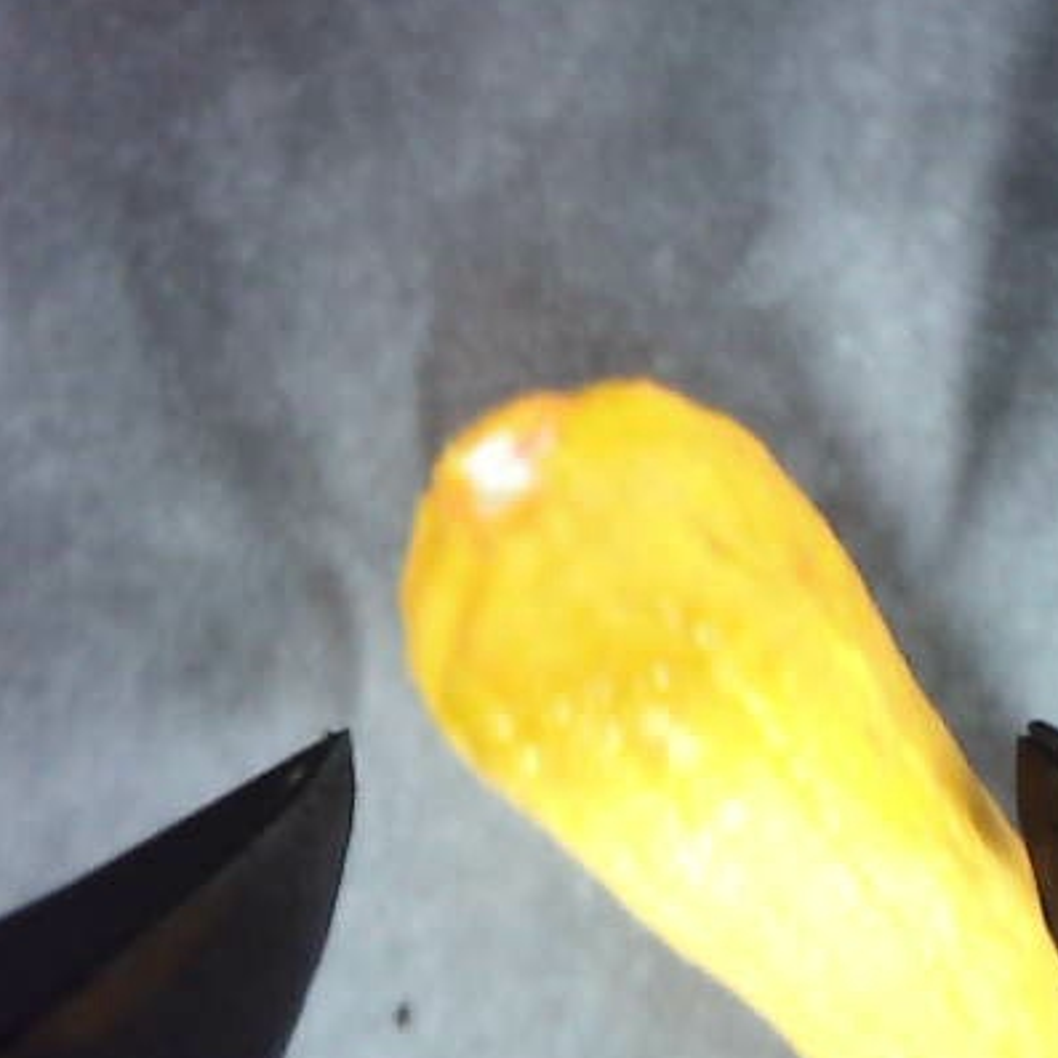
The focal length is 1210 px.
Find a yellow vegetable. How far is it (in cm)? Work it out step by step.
Position in the image: (723, 872)
Edge pixels: (625, 905), (904, 666)
Size in pixels = sqrt((904 - 625)^2 + (905 - 666)^2) = 367 px
Real size: about 3.8 cm
Distance = focal length * real size / size in pixels = 1210 * 3.8 / 367 = 12.5 cm
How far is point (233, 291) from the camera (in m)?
0.122
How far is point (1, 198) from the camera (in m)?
0.113
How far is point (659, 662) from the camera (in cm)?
11.0
